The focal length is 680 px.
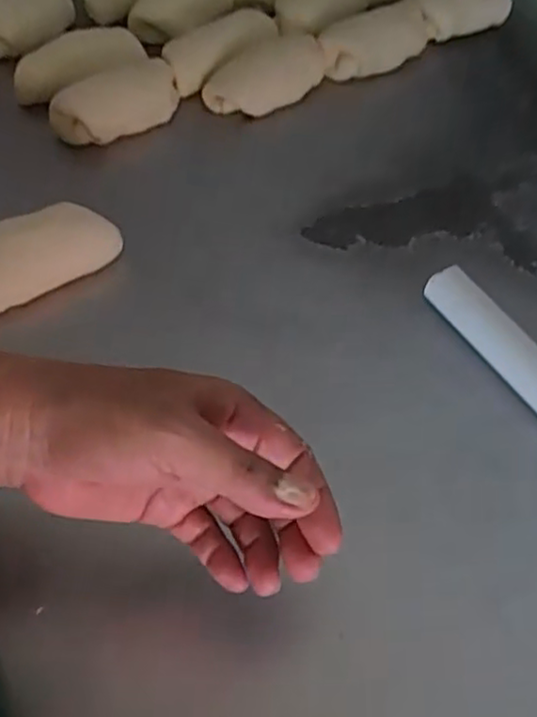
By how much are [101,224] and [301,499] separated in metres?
0.324

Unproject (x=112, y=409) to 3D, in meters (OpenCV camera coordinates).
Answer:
(-0.061, 0.020, 0.268)

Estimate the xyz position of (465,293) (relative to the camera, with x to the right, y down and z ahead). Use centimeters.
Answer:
(14.7, -4.8, 50.4)

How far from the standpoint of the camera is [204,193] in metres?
0.609

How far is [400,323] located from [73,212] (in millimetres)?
256

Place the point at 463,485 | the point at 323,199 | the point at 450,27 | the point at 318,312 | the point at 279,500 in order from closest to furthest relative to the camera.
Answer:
the point at 279,500, the point at 463,485, the point at 318,312, the point at 323,199, the point at 450,27

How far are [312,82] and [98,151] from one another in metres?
0.222

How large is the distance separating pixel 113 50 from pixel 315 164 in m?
0.207

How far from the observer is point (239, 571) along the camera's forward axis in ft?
1.053

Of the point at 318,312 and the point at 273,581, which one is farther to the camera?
the point at 318,312

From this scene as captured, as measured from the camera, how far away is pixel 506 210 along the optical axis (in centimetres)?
60.9

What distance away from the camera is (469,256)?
557 mm

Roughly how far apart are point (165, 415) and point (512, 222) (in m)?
0.426

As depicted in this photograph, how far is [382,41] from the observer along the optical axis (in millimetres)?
689

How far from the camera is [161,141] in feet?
2.078

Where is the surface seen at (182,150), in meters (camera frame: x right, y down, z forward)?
(-0.077, -0.187, 0.631)

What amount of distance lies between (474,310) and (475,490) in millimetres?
136

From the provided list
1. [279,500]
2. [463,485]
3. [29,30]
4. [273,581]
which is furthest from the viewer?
[29,30]

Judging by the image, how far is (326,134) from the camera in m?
0.637

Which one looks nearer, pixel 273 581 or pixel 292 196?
pixel 273 581

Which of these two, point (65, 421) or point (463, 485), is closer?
point (65, 421)

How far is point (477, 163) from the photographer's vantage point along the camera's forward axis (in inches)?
23.59

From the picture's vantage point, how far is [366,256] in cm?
56.7
